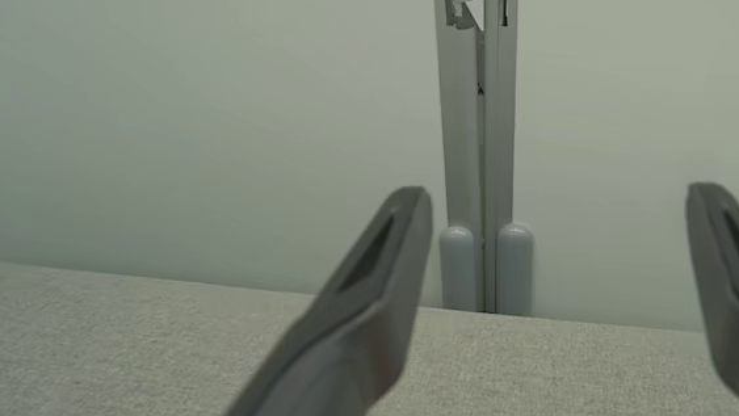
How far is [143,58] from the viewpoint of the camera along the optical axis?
25.73 inches

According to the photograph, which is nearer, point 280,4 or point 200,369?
point 200,369

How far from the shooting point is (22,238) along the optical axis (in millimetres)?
837

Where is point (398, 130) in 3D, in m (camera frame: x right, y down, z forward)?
(0.028, -0.073, 0.623)

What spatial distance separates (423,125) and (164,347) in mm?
305

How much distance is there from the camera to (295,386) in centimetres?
7.8

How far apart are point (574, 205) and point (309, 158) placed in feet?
0.874

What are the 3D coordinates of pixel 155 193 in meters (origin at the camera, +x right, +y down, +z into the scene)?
(-0.215, -0.017, 0.745)

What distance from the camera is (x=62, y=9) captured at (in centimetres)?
64.9

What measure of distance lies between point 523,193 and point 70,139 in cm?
45.9

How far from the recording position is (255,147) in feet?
2.223

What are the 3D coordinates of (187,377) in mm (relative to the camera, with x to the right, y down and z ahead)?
(-92, 88, 379)

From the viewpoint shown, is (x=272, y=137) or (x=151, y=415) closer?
(x=151, y=415)

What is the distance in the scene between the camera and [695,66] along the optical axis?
1.650 feet

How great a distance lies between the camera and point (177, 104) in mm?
672

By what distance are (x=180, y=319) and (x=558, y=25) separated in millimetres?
358

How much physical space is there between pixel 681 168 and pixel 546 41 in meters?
0.180

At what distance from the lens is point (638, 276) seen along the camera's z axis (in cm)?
64.6

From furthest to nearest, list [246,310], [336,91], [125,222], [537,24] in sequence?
[125,222] → [336,91] → [537,24] → [246,310]

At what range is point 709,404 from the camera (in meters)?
0.319

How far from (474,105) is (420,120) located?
0.175ft

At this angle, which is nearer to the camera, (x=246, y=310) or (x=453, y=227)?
(x=246, y=310)

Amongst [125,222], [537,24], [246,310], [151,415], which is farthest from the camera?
[125,222]
